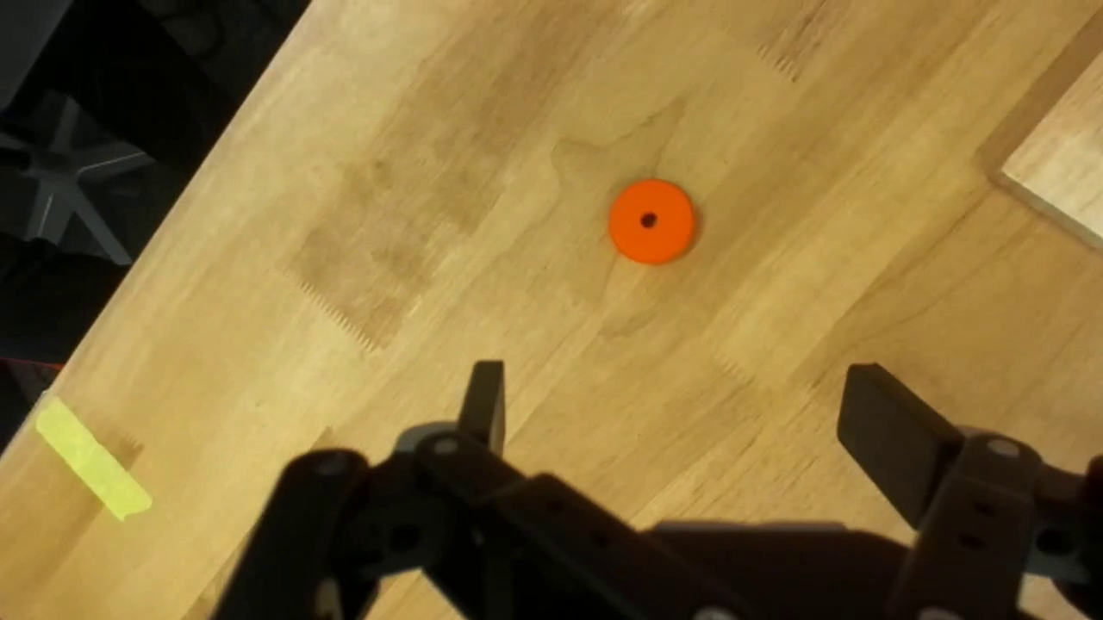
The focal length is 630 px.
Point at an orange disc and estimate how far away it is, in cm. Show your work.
Position in the image: (652, 222)
Opposite edges: (609, 221), (694, 221)
Size in pixels = 694 - 609 = 85 px
Physical size ≈ 3.7 cm
Depth = focal length * physical size / size in pixels = 630 * 3.7 / 85 = 27.4 cm
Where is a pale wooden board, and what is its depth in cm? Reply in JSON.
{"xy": [381, 251], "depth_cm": 32.0}
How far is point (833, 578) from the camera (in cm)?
8.6
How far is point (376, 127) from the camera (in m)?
0.321
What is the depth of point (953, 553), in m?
0.081
